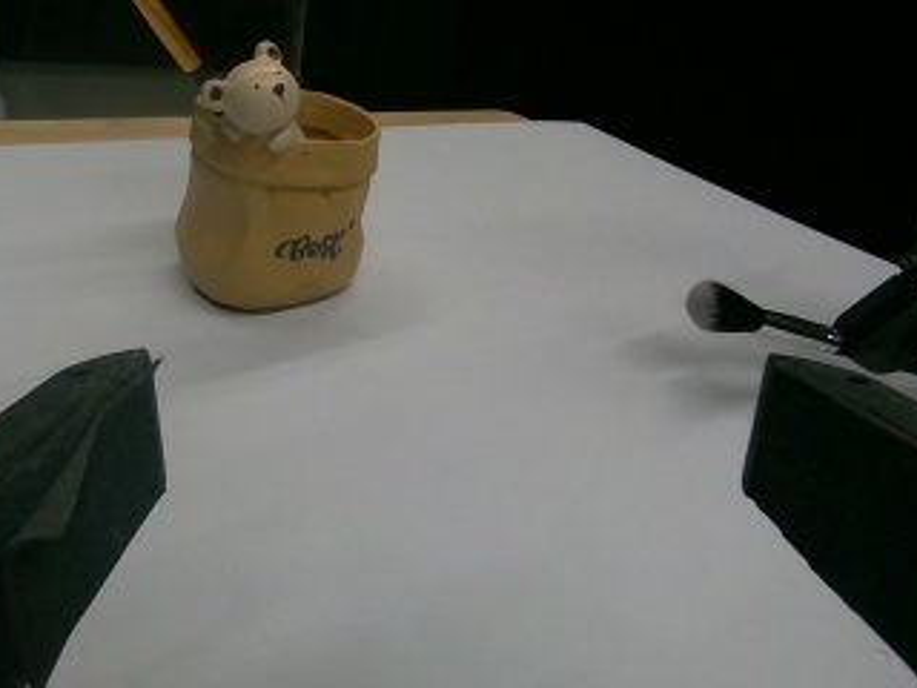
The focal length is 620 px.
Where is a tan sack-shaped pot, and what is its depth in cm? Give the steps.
Position in the image: (273, 204)
Edges: (188, 187), (361, 212)
Span in pixels = √((361 − 188)² + (212 − 187)²) = 175 px
Physical span ≈ 7.2 cm
Depth = focal length × physical span ÷ span in pixels = 620 × 7.2 ÷ 175 = 25.5 cm
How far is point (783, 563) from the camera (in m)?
0.21
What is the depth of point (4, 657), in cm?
6.1
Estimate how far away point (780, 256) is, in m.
0.46
